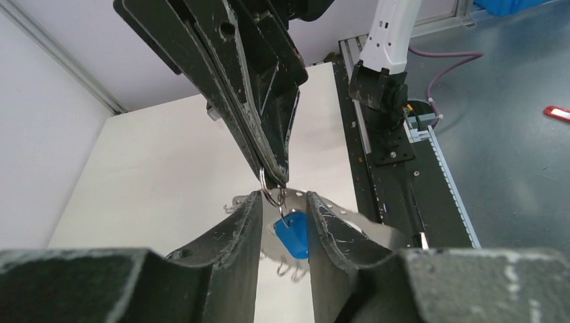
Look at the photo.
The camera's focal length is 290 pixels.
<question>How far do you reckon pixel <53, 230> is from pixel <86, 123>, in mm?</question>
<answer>308 millimetres.</answer>
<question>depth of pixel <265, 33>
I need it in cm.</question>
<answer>17.3 centimetres.</answer>
